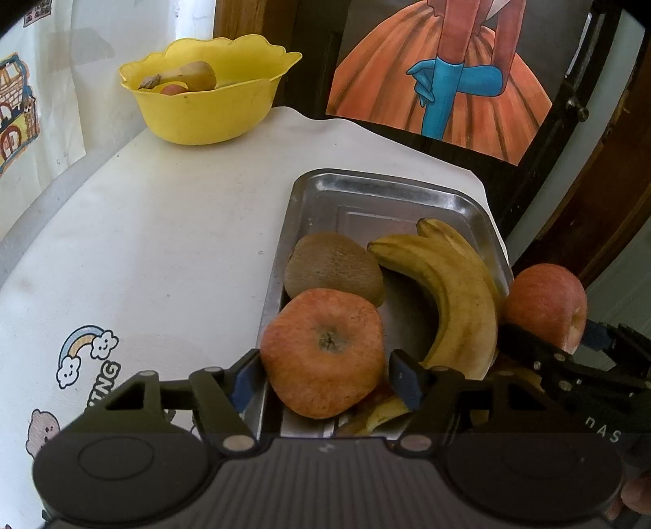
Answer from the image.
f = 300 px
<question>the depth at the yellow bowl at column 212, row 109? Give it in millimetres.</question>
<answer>About 256 mm.</answer>
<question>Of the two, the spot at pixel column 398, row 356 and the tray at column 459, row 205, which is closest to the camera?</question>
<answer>The spot at pixel column 398, row 356.</answer>
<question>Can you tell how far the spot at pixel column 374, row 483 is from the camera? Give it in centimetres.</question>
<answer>About 5 cm.</answer>
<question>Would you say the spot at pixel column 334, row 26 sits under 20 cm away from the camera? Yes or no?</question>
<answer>No.</answer>
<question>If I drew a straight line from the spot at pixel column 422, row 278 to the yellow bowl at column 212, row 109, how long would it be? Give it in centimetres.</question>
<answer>About 26 cm.</answer>
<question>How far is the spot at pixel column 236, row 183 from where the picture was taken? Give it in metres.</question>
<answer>About 0.29 m.</answer>
